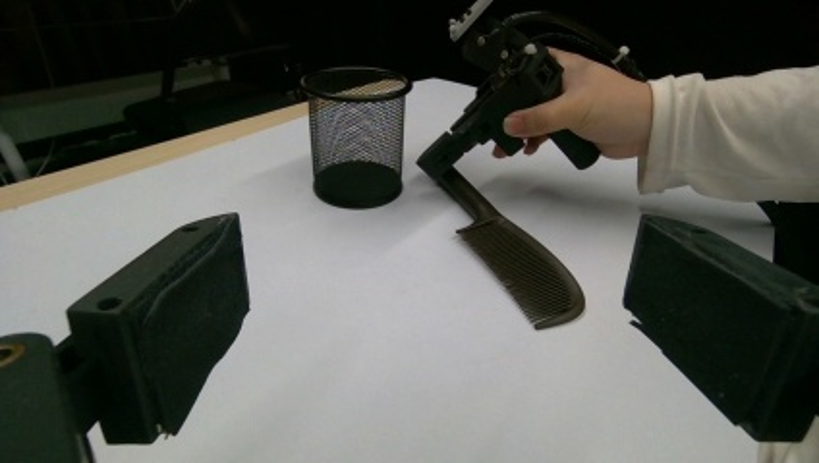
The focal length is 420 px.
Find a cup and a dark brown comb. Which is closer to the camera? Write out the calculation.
Cup: pixel (360, 151), depth ≈ 33.6 cm
Dark brown comb: pixel (536, 276), depth ≈ 29.5 cm
Comparison: 29.5 < 33.6
Closer: dark brown comb
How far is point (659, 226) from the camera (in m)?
0.09
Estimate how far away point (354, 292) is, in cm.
28.2
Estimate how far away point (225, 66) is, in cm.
169.1
